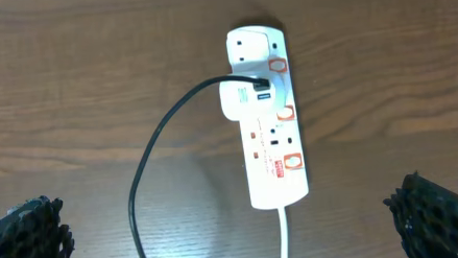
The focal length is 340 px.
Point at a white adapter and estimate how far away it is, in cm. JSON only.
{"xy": [260, 107], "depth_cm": 35.3}
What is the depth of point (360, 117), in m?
0.396
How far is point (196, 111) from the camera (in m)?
0.419
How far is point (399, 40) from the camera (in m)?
0.401
